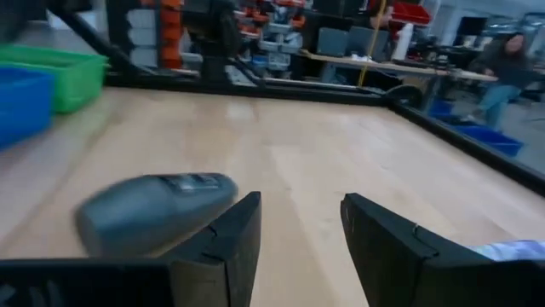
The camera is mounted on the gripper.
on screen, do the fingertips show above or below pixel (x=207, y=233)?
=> Above.
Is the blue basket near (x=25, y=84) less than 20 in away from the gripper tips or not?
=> Yes.
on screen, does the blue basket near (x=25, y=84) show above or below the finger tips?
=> Above.
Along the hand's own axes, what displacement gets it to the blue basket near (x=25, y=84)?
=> Left 9.6 in, up 1.1 in, forward 6.6 in.
